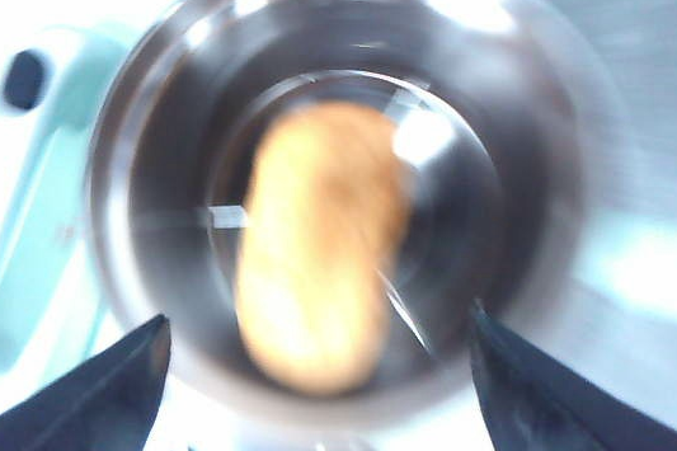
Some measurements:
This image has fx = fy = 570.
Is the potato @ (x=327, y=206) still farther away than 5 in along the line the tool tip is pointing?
no
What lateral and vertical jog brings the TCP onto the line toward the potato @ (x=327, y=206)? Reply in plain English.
0.1 in right and 0.3 in up, then it's aligned.
